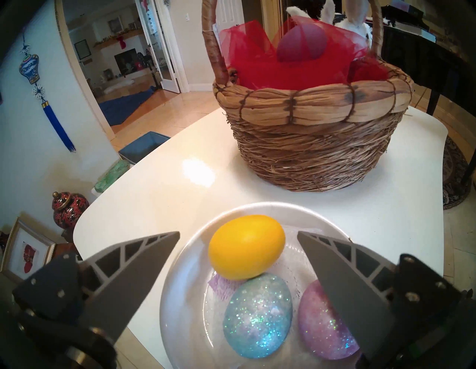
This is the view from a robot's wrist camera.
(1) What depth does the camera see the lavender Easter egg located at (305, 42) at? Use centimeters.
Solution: about 15.4 centimeters
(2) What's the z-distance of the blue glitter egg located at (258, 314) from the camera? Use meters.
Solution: about 0.093 meters
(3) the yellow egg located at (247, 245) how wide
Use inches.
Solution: about 2.0 inches
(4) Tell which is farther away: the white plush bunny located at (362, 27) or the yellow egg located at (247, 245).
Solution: the white plush bunny
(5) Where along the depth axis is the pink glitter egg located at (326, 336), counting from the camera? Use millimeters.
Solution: about 78 millimeters
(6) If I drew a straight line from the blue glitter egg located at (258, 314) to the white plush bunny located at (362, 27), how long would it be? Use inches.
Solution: about 13.2 inches
